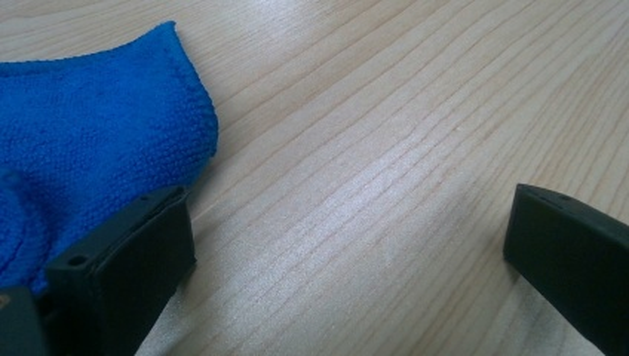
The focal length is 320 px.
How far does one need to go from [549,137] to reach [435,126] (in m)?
0.04

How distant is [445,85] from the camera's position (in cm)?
12.6

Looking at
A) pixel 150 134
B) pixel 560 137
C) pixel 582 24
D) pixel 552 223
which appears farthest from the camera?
pixel 582 24

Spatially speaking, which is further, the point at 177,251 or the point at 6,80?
the point at 6,80

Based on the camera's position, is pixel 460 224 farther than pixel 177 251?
Yes

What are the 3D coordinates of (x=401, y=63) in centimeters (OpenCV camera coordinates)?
(3.5, -4.7, 13.1)

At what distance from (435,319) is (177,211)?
0.244 feet

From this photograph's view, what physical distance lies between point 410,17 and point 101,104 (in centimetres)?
12.8

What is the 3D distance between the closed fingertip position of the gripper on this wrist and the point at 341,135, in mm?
23

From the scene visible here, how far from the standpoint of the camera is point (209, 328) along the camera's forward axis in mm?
88

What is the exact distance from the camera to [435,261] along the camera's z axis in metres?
0.10

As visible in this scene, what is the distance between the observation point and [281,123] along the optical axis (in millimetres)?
118

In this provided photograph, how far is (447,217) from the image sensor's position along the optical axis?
103 mm

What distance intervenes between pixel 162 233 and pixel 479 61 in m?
0.13

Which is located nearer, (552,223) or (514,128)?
(552,223)

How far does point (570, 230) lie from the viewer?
0.07 meters

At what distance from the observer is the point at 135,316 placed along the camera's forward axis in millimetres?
63

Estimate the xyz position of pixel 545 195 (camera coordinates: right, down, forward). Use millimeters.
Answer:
(54, 4, 75)

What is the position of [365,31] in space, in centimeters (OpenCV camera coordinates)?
(2.2, -6.4, 14.0)

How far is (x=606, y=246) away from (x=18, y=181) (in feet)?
0.46

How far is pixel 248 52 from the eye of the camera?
134 mm

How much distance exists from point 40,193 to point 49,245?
0.054ft

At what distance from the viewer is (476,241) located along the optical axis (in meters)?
0.10

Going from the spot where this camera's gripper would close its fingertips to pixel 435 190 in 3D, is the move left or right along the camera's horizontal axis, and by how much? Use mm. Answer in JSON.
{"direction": "right", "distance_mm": 30}

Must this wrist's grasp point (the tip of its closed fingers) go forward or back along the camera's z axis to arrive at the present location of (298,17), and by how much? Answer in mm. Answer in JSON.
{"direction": "forward", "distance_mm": 30}

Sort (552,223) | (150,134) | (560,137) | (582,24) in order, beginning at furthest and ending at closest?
1. (582,24)
2. (560,137)
3. (150,134)
4. (552,223)

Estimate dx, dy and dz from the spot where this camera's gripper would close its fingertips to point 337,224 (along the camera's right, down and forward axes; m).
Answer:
(-0.003, 0.007, -0.012)
